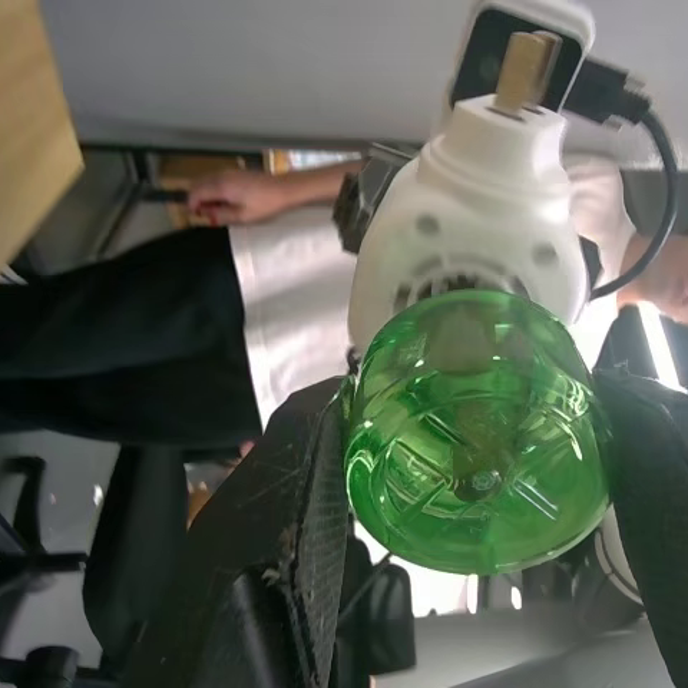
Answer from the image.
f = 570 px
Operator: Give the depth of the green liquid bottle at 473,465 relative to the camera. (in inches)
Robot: 3.6 in
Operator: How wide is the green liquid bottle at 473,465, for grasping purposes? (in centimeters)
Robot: 4.0 cm
